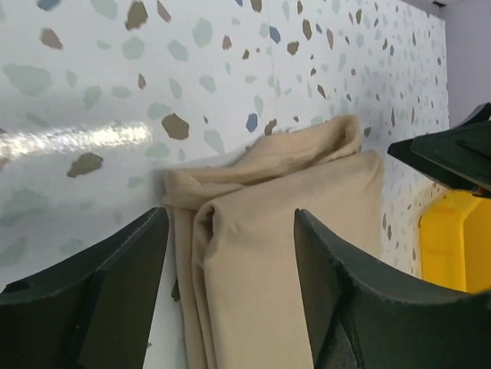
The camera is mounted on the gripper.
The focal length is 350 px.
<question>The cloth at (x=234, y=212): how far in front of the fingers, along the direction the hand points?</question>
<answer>3.3 cm</answer>
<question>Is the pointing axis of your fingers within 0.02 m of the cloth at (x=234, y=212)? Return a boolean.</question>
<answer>false</answer>
